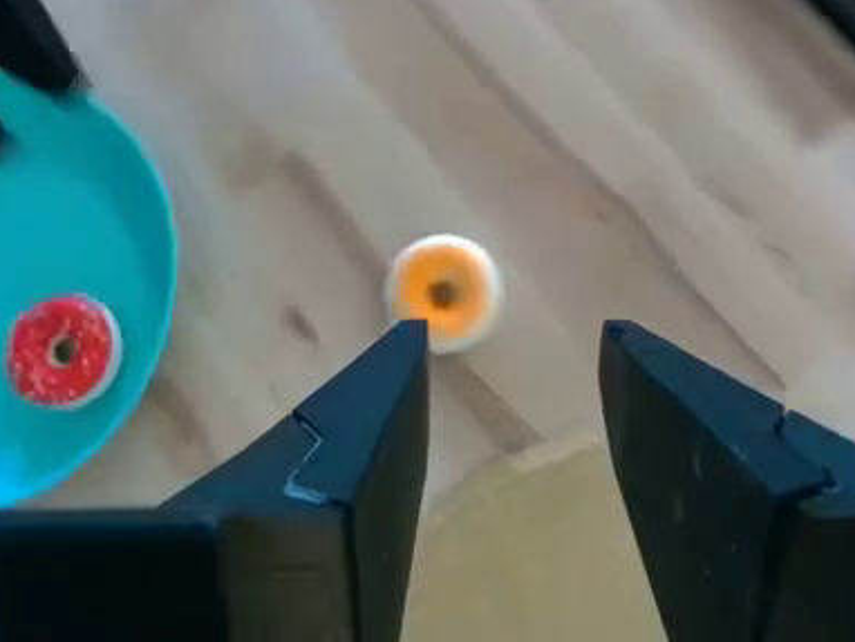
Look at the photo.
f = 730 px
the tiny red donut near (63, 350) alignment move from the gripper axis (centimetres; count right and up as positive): -19, -10
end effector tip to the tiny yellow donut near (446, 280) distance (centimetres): 21
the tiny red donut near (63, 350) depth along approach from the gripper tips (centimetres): 19
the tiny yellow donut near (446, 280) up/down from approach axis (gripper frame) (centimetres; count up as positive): -7
